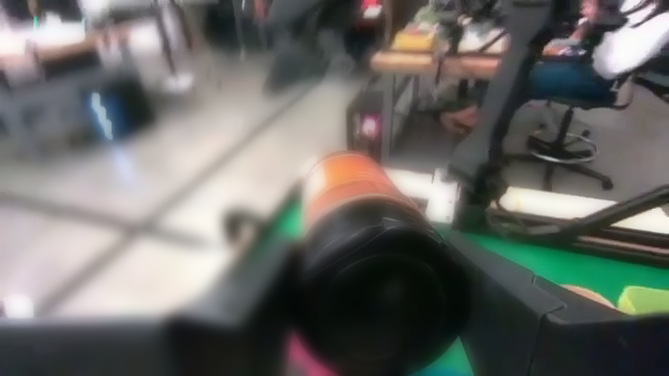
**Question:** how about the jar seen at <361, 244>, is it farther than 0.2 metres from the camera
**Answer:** No

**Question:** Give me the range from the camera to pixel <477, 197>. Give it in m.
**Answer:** About 0.63 metres.

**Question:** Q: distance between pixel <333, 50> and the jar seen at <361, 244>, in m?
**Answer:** Roughly 0.30 metres.

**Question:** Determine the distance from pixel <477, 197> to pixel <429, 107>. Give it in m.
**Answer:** Roughly 2.46 metres in a straight line.

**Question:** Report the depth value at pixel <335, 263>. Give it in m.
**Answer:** Roughly 0.08 metres.

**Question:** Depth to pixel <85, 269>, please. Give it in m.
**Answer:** 1.82 metres.

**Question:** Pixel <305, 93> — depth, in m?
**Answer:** Its depth is about 4.21 metres.

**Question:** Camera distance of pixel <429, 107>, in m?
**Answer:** About 2.92 metres.

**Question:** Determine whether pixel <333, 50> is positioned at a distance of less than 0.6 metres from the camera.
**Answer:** Yes

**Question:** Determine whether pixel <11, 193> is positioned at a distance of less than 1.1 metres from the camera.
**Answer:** No

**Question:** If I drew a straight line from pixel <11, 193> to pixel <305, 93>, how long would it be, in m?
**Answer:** Roughly 2.93 metres.

